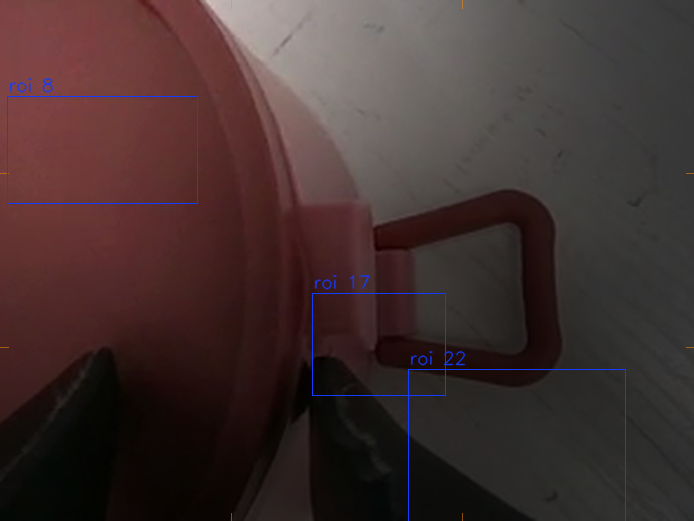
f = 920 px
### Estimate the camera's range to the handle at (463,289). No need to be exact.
0.20 m

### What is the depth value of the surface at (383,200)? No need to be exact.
0.21 m

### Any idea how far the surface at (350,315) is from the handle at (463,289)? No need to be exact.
0.06 m

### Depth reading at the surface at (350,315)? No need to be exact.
0.14 m

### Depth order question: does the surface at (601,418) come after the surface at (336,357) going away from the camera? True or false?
True

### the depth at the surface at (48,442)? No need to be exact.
0.10 m

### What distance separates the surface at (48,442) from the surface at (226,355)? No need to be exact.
0.04 m

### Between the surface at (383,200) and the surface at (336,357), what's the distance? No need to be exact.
0.06 m

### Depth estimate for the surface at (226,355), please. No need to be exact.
0.14 m

